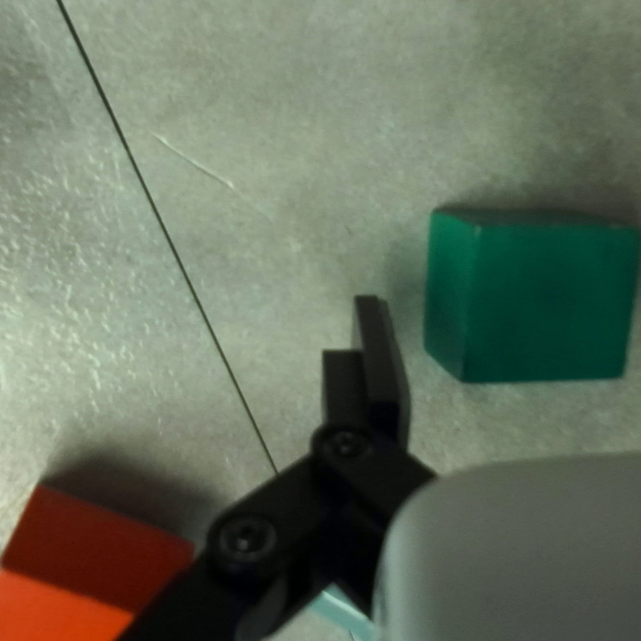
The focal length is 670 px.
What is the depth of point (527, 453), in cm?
19.0
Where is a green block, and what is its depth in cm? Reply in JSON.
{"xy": [531, 284], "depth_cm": 14.9}
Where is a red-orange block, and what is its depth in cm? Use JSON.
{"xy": [88, 564], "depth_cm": 14.6}
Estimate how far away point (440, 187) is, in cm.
16.8
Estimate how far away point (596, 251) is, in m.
0.149
